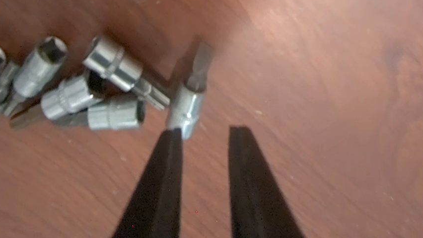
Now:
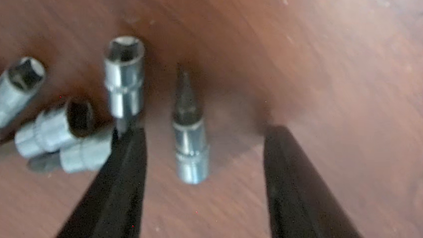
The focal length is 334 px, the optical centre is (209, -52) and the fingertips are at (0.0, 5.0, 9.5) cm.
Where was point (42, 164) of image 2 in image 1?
[67, 120]
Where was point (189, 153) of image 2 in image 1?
[191, 116]
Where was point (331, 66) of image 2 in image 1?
[306, 33]
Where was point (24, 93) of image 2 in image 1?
[51, 65]
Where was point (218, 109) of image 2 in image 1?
[213, 73]
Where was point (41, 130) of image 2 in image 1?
[64, 95]
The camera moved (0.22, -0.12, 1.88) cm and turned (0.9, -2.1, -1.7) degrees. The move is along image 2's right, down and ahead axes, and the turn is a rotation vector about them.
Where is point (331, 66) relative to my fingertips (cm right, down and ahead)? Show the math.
Same point in image 1: (306, 33)
Lens distortion: small
Without the rotation = (306, 33) rotated by (-0.9, 2.1, 1.7) degrees = (317, 43)
Shift in y = 43 - 66 = -23 px
Pixels from centre = 43 - (-52) = 95 px
Depth = (focal length * move down - pixels from centre * move ahead) / shift = (334 * (-0.12) - 95 * 1.88) / (-23) = (-40.08 - 178.6) / (-23) = -218.68 / (-23) = 9.5 cm
Right of the camera ~ 3.5 cm
Down from the camera ~ 3.2 cm
From the fingertips = (right, down, depth) - fingertips = (3.5, 3.2, 9.5) - (0.0, 5.0, 9.5) = (3.5, -1.8, 0.0) cm
Is that point where the fingertips would close? maybe
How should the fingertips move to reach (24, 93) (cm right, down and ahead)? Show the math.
Same point in image 1: (51, 65)
Lens distortion: small
Without the rotation = (51, 65) rotated by (-0.9, 2.1, 1.7) degrees = (62, 64)
Shift in x = 62 - 24 = 38 px
Pixels from centre = 62 - 209 = -147 px
Depth = (focal length * move right - pixels from centre * move ahead) / shift = (334 * 0.22 - (-147) * 1.88) / 38 = (73.48 - (-276.36)) / 38 = 349.84 / 38 = 9.2 cm
Right of the camera ~ -5.1 cm
Down from the camera ~ 3.7 cm
From the fingertips = (right, down, depth) - fingertips = (-5.1, 3.7, 9.2) - (0.0, 5.0, 9.5) = (-5.1, -1.3, -0.3) cm
Is that point where the fingertips would close? no
